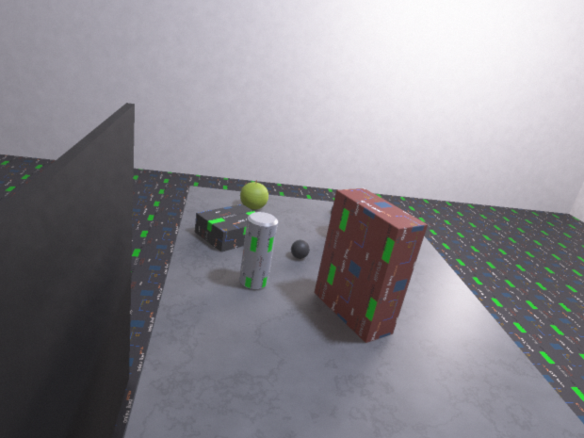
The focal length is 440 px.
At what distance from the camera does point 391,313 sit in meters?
0.709

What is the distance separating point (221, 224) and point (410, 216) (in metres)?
0.400

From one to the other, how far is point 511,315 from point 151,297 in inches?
69.64

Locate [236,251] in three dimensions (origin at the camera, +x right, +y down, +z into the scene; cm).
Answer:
(-11.5, 6.7, 91.4)

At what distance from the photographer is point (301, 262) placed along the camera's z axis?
915mm

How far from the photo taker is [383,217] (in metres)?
0.655

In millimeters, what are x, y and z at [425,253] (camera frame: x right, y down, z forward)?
(320, 84, 1051)

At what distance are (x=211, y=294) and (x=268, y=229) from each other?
0.497ft

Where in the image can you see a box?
(367,262)

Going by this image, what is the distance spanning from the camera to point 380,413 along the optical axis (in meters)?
0.578

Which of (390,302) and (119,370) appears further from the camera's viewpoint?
(119,370)

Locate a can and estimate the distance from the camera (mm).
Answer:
[257,250], 757 mm

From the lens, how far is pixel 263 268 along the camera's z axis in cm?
77.6

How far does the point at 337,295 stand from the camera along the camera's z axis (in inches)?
29.78

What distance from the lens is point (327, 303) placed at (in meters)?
0.784

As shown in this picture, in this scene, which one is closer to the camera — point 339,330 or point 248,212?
point 339,330

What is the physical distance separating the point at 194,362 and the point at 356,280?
27.8cm

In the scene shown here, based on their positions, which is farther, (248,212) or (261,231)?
(248,212)

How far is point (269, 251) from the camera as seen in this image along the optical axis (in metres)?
0.769

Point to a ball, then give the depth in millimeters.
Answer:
(300,249), 904 millimeters
